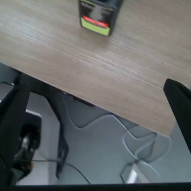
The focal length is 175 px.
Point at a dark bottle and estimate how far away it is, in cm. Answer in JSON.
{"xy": [97, 12], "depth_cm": 26.5}
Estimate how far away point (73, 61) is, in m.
0.342
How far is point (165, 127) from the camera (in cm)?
32.5
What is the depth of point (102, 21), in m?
0.289
